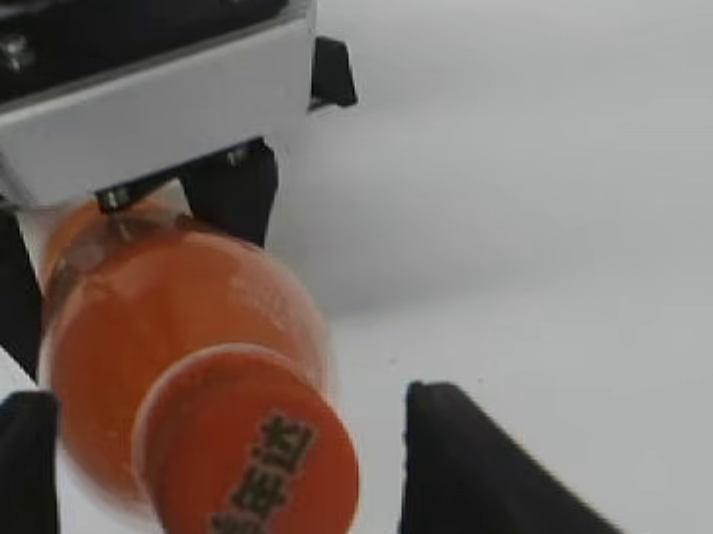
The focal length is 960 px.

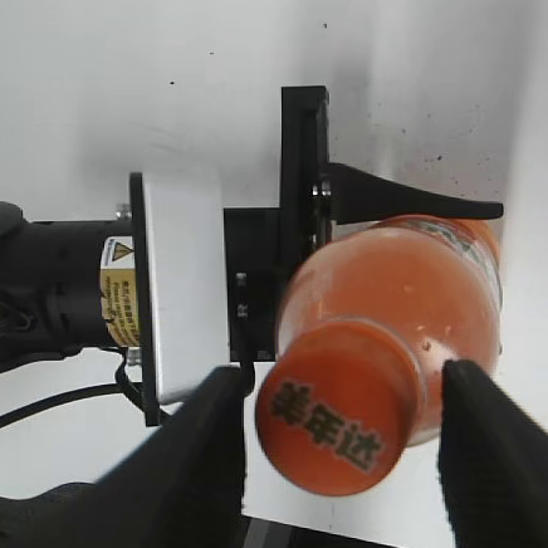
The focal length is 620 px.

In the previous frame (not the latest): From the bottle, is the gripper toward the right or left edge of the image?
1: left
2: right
2
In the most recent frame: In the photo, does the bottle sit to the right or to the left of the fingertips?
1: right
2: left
1
